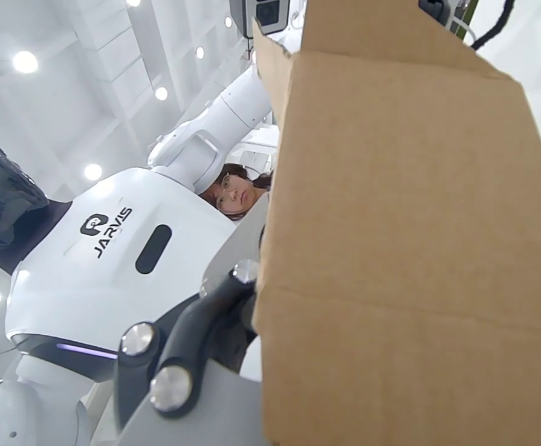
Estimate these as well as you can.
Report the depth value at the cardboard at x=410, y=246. 2.5 inches
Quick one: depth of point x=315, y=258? 2.5 inches
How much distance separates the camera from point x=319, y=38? 3.4 inches
